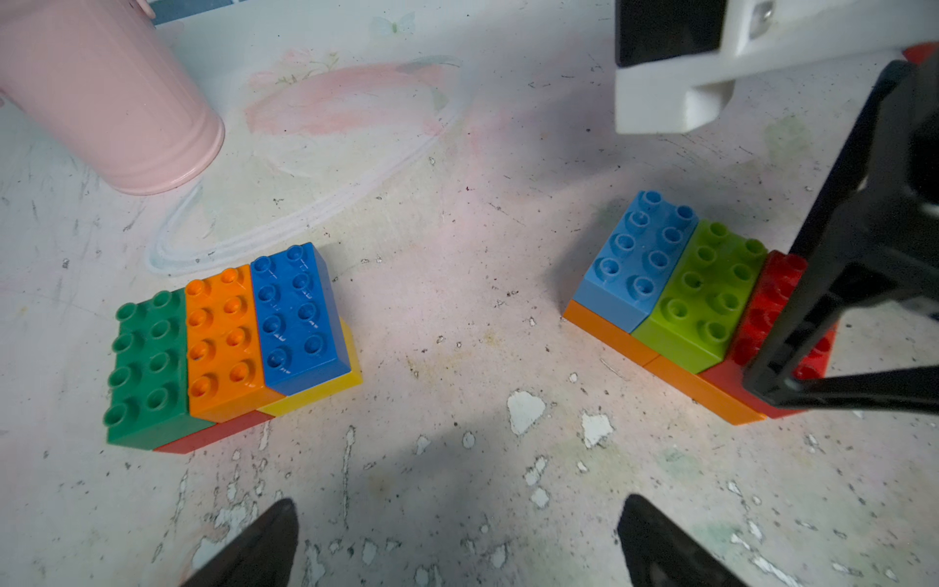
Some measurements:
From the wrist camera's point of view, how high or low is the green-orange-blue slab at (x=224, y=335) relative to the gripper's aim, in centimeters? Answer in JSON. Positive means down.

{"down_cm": -1.2}

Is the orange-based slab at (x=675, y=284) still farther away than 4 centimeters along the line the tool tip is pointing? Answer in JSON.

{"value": true}

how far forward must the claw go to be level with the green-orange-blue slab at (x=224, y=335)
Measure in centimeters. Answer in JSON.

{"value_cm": 6.7}

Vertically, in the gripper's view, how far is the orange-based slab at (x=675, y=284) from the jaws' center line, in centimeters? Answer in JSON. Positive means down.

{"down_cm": -3.4}

